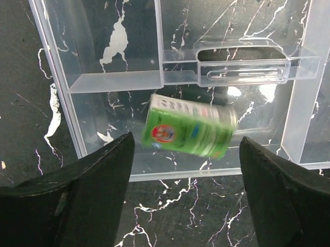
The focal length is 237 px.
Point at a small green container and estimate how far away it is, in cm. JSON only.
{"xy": [190, 126], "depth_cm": 14.2}
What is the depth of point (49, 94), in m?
0.155
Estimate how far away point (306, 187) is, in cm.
6.9
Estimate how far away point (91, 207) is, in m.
0.088
